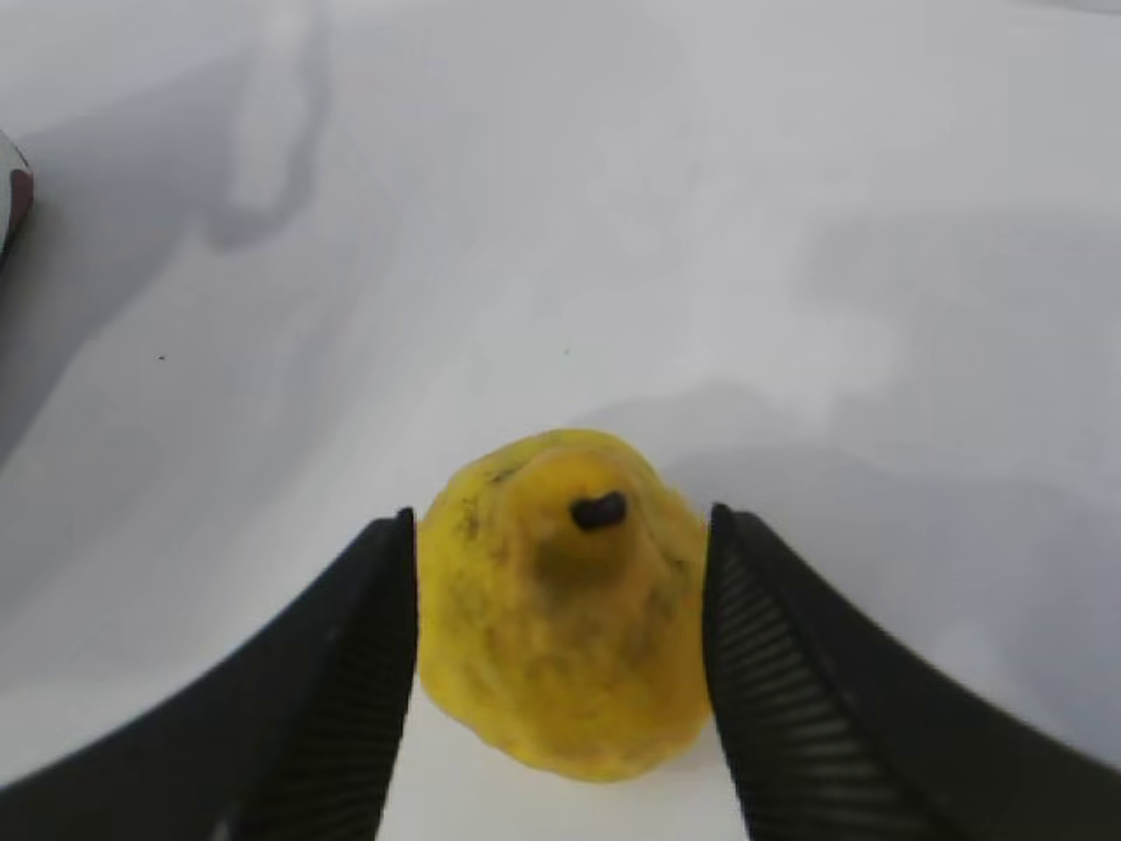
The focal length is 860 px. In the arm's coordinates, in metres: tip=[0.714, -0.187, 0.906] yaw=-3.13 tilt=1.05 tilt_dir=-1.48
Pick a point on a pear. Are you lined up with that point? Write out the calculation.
Pear: pixel (564, 614)
Where the gripper would land, going straight down: (582, 652)
Gap right in the picture ~ -0.003 m
Gap up in the picture ~ 0.005 m
Picture right, in the arm's axes = (cos(yaw), sin(yaw)) = (cos(-3.13), sin(-3.13)) = (-1.000, -0.012)
Picture up, in the arm's axes = (-sin(yaw), cos(yaw)) = (0.012, -1.000)
Move = gap right * picture right + gap up * picture up = -0.003 * (-1.000, -0.012) + 0.005 * (0.012, -1.000) = (0.003, -0.005) m
New position = tip + move = (0.714, -0.187) + (0.003, -0.005) = (0.717, -0.192) m
Distance to move = sqrt(0.003**2 + (-0.005)**2) = 0.006 m
Lined up (within 0.02 m)? 0.006 < 0.02, so yes
